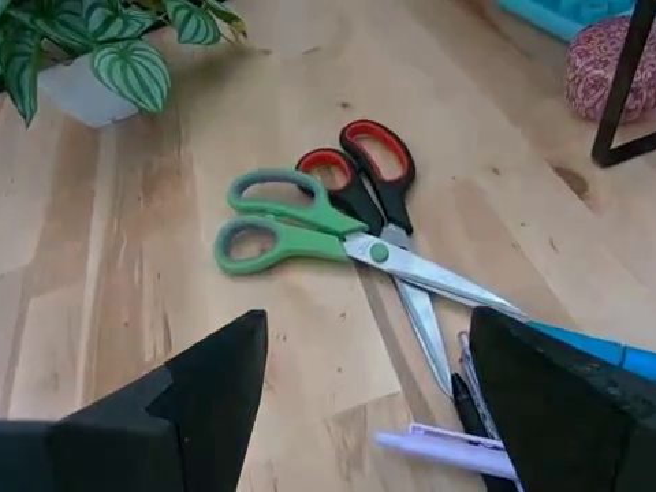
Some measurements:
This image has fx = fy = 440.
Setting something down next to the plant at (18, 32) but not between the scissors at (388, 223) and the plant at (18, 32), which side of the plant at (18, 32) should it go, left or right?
left
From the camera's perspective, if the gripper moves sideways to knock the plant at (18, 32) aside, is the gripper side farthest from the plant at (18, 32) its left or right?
right
